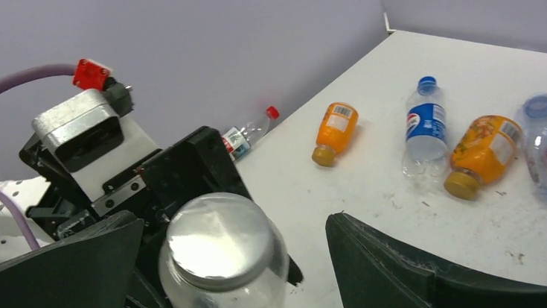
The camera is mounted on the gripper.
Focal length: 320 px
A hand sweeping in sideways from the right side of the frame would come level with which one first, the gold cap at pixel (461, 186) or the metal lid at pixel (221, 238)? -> the gold cap
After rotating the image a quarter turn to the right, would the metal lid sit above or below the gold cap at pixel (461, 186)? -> above
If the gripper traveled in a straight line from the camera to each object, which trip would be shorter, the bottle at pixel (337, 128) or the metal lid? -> the metal lid
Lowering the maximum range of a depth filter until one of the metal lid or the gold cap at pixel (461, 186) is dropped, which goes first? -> the gold cap
